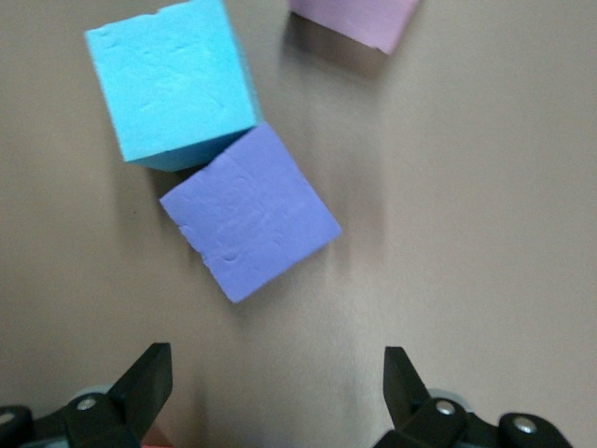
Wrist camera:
the spot at pixel (x=184, y=305) to the loose purple block @ (x=250, y=213) straight line: 99 millimetres.
range to the loose light blue block @ (x=173, y=85): 156 millimetres.
nearer item, the spot at pixel (x=188, y=153) vs the spot at pixel (x=184, y=305): The spot at pixel (x=188, y=153).
the loose purple block @ (x=250, y=213) camera range: 160 millimetres.
distance from camera to the spot at pixel (x=156, y=175): 219 millimetres.
